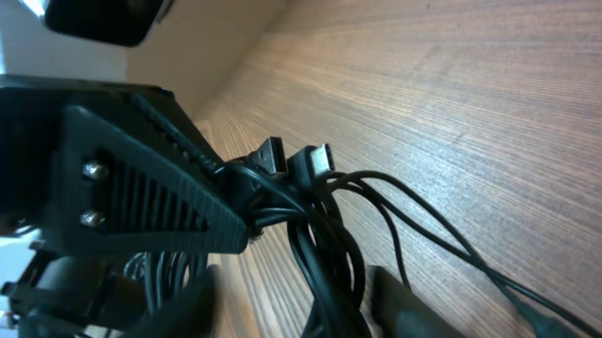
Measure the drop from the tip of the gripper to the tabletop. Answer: ~14 cm
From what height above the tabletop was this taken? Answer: ~22 cm
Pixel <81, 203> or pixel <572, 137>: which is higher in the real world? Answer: Pixel <81, 203>
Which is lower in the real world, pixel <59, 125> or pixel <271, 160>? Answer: Pixel <271, 160>
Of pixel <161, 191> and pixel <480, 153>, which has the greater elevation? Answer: Pixel <161, 191>
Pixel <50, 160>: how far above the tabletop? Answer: ~21 cm
